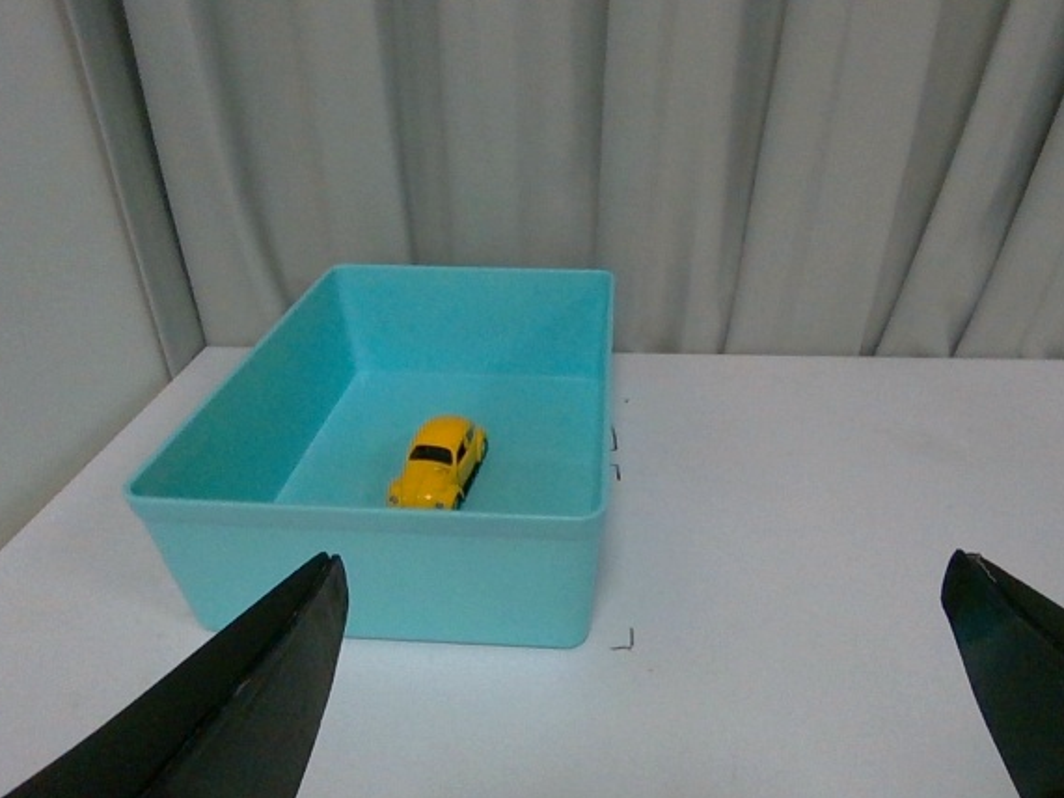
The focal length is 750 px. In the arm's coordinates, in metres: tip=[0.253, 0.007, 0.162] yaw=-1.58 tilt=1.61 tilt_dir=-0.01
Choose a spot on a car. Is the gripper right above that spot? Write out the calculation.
Car: at (450, 446)
Spot straight below the gripper: below the image
Error right in the image ~ -0.081 m
Error up in the image ~ 0.335 m
Image right, in the arm's axes = (cos(yaw), sin(yaw)) = (cos(-1.58), sin(-1.58)) = (-0.009, -1.000)
Image up, in the arm's axes = (-sin(yaw), cos(yaw)) = (1.000, -0.009)
Move = error right * image right + error up * image up = -0.081 * (-0.009, -1.000) + 0.335 * (1.000, -0.009) = (0.336, 0.078) m
Goal = tip + move = (0.253, 0.007) + (0.336, 0.078) = (0.589, 0.085) m
Distance to move = sqrt(0.336**2 + 0.078**2) = 0.345 m
Lined up (within 0.02 m)? 0.345 >= 0.02, so no
